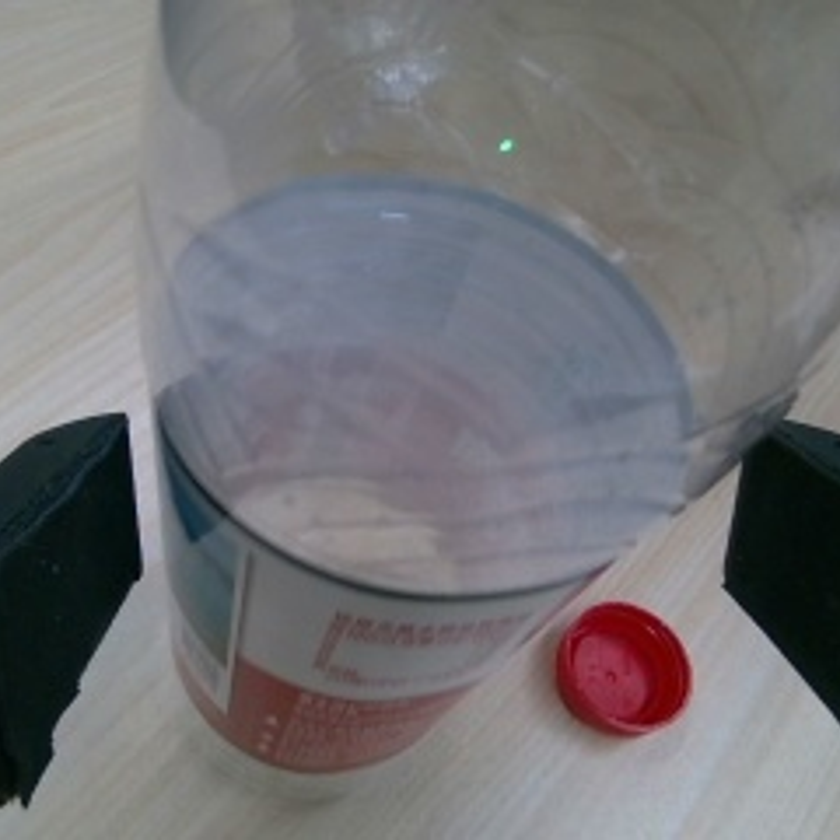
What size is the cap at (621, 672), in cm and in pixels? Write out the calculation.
True span ~ 3.4 cm
Edges: (577, 717), (666, 628)
Apparent span = sqrt((666 - 577)**2 + (717 - 628)**2) = 126 px
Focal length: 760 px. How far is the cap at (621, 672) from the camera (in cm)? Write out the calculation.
Distance from the camera = focal length * true span / apparent span = 760 * 3.4 / 126 = 20.5 cm
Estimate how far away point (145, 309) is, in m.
0.247
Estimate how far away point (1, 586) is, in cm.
6.9
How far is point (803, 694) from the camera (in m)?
0.207
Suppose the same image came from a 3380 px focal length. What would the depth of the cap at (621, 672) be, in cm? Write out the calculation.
Distance from the camera = focal length * true span / apparent span = 3380 * 3.4 / 126 = 91.2 cm
